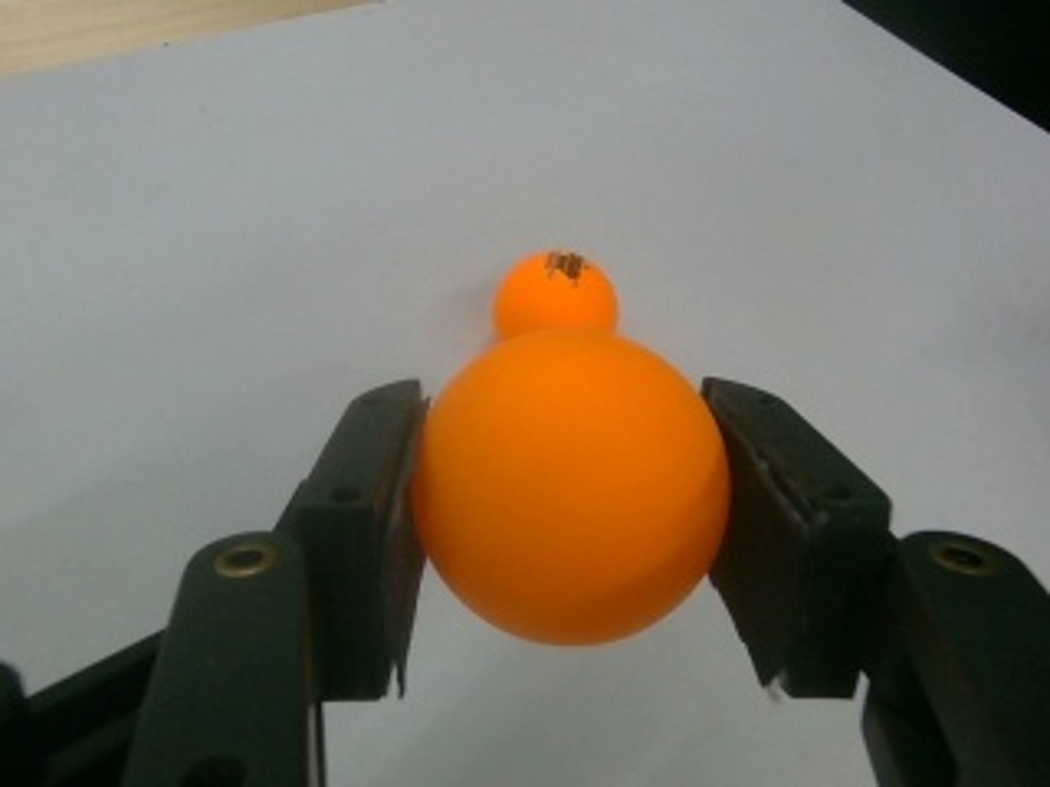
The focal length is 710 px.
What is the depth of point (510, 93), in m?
0.328
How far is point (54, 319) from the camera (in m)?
0.216
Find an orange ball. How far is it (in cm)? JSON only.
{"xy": [572, 470], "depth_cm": 6.9}
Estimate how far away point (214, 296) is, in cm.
23.3
